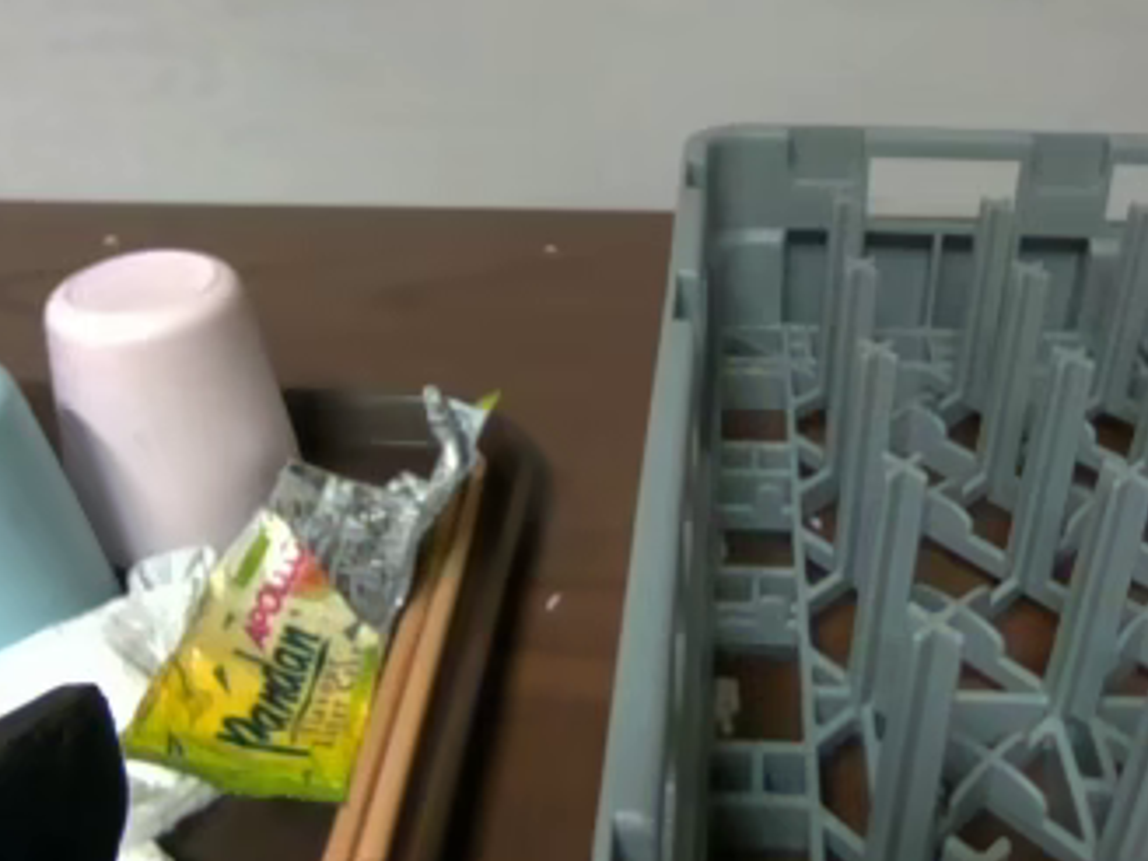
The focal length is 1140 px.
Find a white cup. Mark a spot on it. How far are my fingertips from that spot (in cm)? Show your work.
Where the fingertips would meet: pixel (694, 780), depth ≈ 9.5 cm
White cup: pixel (166, 386), depth ≈ 33.1 cm
Ahead = object depth - fingertip depth = 33.1 - 9.5 = 23.6 cm
Right of the fingertips ≈ -15.5 cm
Down from the fingertips ≈ -2.8 cm
Distance = √(ahead² + right² + down²) = √(23.6² + (-15.5)² + (-2.8)²) = 28.4 cm
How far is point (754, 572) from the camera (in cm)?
35.1
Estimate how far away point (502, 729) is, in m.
0.312
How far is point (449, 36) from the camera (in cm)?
57.1
